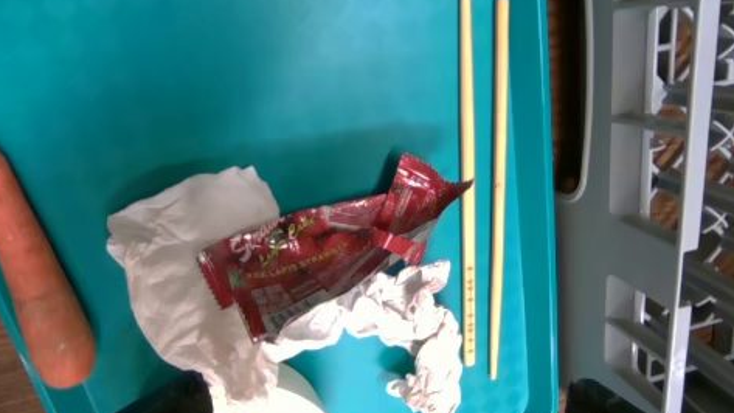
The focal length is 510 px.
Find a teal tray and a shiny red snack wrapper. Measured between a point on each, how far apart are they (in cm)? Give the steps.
Teal tray: pixel (151, 61), depth ≈ 24.1 cm
Shiny red snack wrapper: pixel (286, 266), depth ≈ 25.2 cm
Gap across the image ≈ 11.7 cm
Depth gap = 25.2 − 24.1 = 1.1 cm
Total distance = √(gap across the image² + depth gap²) = √(11.7² + 1.1²) = 11.8 cm
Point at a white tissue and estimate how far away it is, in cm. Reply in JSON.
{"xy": [218, 204], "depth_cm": 25.6}
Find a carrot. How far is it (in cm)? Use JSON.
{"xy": [55, 326], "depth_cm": 24.6}
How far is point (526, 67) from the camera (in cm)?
27.2
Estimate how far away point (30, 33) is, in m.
0.23
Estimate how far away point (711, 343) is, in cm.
38.1
